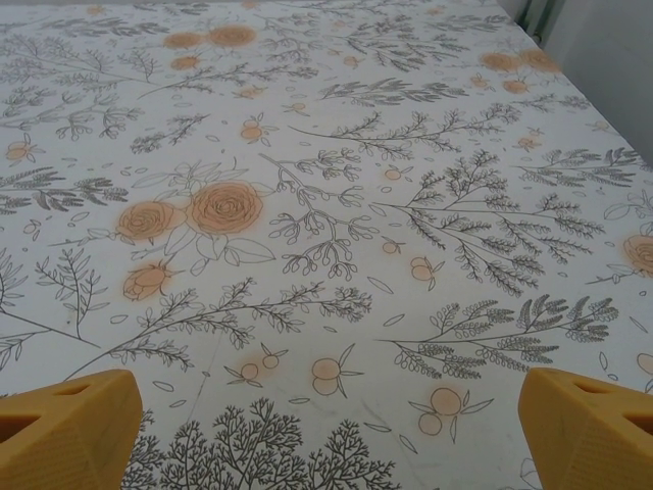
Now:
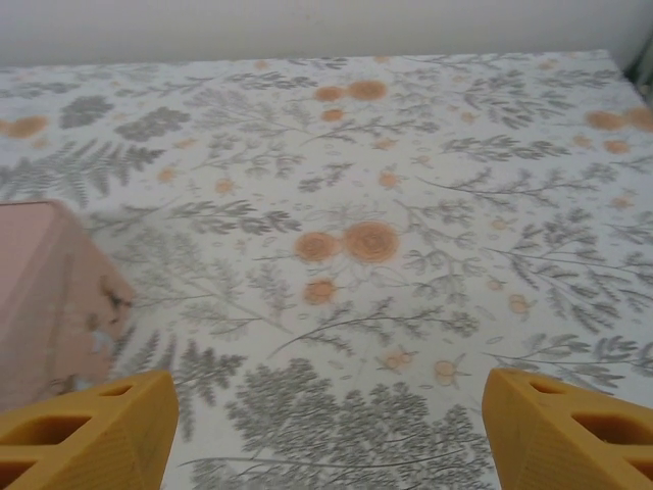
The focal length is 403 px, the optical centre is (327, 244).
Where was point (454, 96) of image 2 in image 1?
[335, 40]
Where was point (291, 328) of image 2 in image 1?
[97, 338]
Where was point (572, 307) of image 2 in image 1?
[487, 266]
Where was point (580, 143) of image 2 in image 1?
[477, 84]
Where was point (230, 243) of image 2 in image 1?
[16, 226]
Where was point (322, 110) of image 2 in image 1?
[173, 58]
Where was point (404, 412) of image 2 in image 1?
[266, 446]
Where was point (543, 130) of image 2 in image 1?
[436, 72]
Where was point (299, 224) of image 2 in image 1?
[126, 192]
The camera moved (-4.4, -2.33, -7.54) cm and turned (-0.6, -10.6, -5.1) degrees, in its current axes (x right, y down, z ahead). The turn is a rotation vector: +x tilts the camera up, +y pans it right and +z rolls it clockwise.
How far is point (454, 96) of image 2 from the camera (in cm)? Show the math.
In image 1: (335, 40)
Lens distortion: small
Corrected for the turn = (335, 40) rotated by (0.6, 10.6, 5.1) degrees = (430, 34)
Parallax in y = 34 - 96 = -62 px
Pixels from centre = 34 - 244 = -210 px
Depth = (focal length * move down - pixels from centre * move ahead) / parallax = (403 * (-2.33) - (-210) * (-7.54)) / (-62) = (-938.99 - 1583.4) / (-62) = -2522.39 / (-62) = 40.7 cm
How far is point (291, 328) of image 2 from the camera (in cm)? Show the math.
In image 1: (97, 338)
Lens distortion: small
Corrected for the turn = (97, 338) rotated by (0.6, 10.6, 5.1) degrees = (181, 310)
Parallax in x = 181 - 291 = -110 px
Pixels from centre = 181 - 327 = -146 px
Depth = (focal length * move right - pixels from centre * move ahead) / parallax = (403 * (-4.4) - (-146) * (-7.54)) / (-110) = (-1773.2 - 1100.84) / (-110) = -2874.04 / (-110) = 26.1 cm
